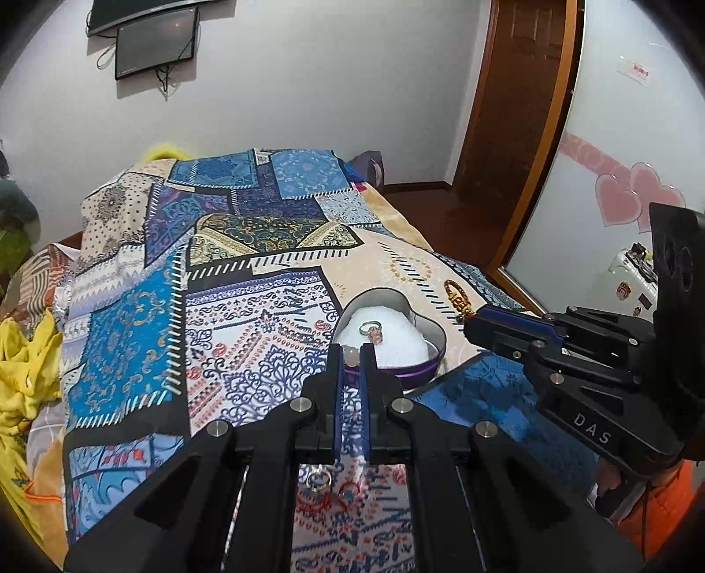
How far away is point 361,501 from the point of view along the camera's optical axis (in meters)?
0.142

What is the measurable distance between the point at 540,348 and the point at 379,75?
1715mm

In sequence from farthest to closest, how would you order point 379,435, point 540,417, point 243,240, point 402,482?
point 243,240 > point 540,417 > point 402,482 > point 379,435

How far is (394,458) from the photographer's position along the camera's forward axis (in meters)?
0.065

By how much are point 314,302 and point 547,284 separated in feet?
3.891

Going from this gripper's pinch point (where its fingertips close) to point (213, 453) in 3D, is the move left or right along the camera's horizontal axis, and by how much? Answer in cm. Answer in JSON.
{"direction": "left", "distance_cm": 3.7}

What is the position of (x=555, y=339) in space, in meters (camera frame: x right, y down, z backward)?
(0.110, 0.030, -0.114)

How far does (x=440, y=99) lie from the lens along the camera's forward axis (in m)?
1.553

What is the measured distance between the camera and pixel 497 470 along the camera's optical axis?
0.049m

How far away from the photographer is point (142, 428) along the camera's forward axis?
5.38 inches

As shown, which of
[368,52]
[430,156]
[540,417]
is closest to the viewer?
[540,417]

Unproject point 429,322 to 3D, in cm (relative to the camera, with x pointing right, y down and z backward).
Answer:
(6.8, 3.4, -23.3)

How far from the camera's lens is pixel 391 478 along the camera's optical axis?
15.7cm

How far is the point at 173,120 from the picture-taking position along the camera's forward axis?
2.978 ft

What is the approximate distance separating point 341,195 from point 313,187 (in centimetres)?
7.8

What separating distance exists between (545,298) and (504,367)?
1123mm

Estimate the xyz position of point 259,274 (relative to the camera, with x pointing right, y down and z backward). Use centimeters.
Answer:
(-11.0, -1.1, -30.5)

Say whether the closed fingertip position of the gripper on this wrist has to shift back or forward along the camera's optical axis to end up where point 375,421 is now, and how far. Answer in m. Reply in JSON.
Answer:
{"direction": "back", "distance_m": 0.058}

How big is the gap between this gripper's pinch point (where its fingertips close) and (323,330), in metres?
0.142

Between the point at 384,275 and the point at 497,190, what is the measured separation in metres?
1.831

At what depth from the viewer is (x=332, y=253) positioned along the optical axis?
35.6 cm

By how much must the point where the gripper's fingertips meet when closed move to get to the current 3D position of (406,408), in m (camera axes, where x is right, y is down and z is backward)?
(0.017, 0.003, 0.055)

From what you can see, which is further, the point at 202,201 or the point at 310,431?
the point at 202,201

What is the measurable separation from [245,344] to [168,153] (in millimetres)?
1321

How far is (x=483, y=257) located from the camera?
1.537 m

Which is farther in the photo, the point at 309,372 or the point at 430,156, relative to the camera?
the point at 430,156

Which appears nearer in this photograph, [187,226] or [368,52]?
[187,226]
